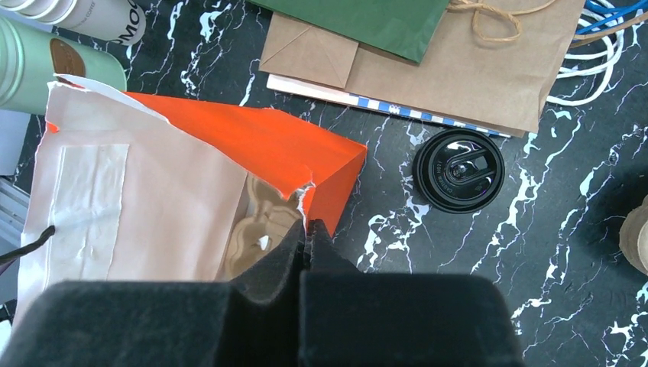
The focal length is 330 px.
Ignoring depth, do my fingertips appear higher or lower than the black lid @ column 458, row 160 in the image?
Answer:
In the image, the fingertips appear lower than the black lid @ column 458, row 160.
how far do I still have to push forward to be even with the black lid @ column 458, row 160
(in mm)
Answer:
150 millimetres.
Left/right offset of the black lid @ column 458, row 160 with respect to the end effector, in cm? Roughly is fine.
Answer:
14 centimetres to the right, more or less.
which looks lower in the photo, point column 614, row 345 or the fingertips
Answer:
In the photo, point column 614, row 345 appears lower than the fingertips.
